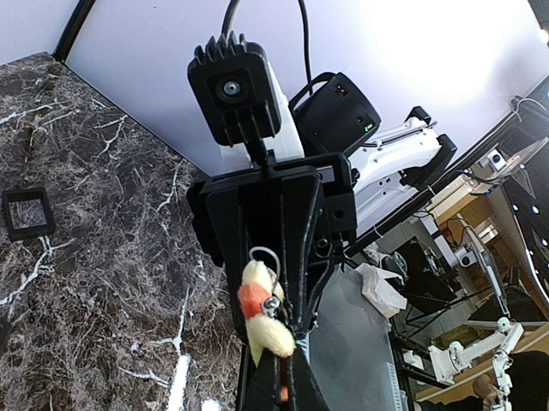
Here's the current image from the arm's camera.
Q: distance from camera to the point at [28, 181]? Tell me briefly.
A: The depth is 0.338m.
Q: Is the point at [403, 180] less than 0.2m away from where the picture was taken?
A: No
Q: What's the camera depth reading for the point at [463, 338]? Tell me briefly.
A: The camera is 2.714m from the point at [463, 338].
Q: depth check: the point at [121, 56] vs the point at [325, 218], which is farther
Tell me briefly.
A: The point at [121, 56] is deeper.
Q: The point at [463, 338] is how far from the point at [445, 77]? Tell me briefly.
A: Around 3.411m, point to point.
Q: Say the depth of the point at [479, 59]. Tell me briefly.
A: The depth is 0.549m.
